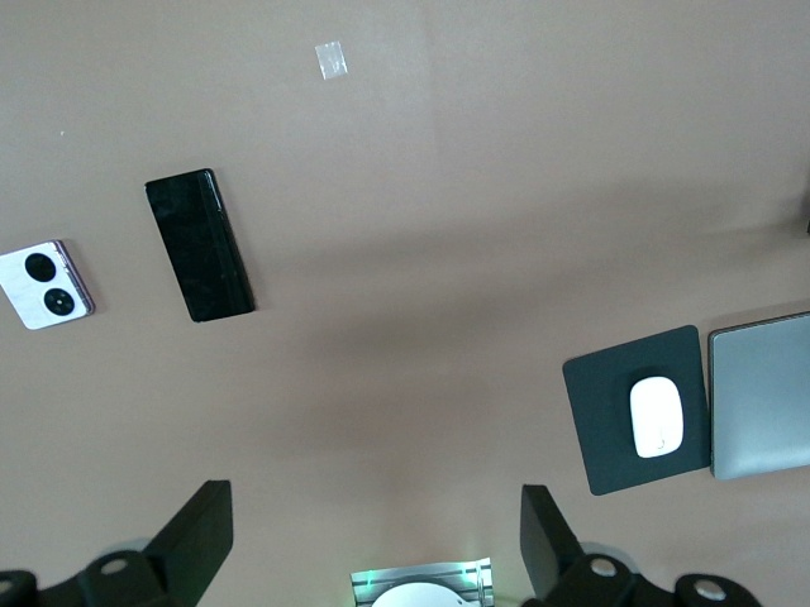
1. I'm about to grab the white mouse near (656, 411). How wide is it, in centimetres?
5.9
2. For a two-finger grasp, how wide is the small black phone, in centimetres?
7.1
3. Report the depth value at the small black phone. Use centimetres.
50.5
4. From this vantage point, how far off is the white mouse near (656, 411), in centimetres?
57.7
